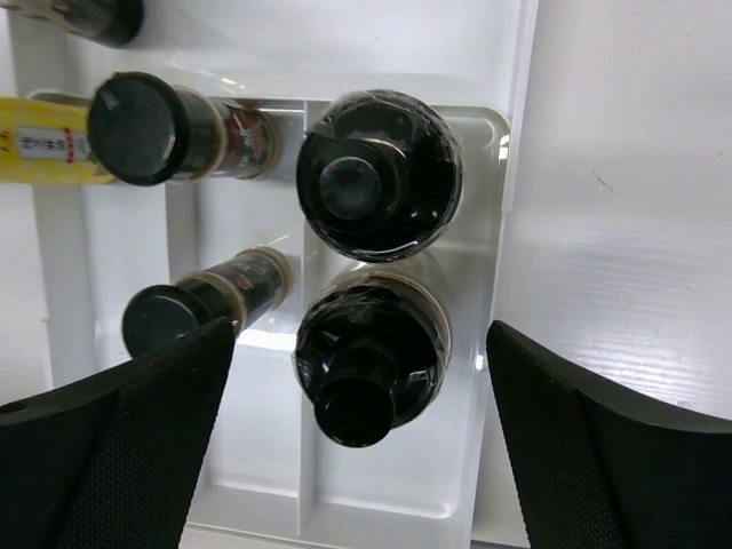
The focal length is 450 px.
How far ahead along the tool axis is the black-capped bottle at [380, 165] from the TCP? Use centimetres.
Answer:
Roughly 2.1 centimetres
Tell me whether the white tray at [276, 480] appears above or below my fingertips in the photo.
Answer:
Below
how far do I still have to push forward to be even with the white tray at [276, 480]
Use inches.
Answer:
Roughly 0.3 inches
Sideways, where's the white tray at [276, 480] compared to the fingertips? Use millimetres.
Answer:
Left 65 millimetres
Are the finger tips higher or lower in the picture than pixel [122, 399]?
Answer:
Higher
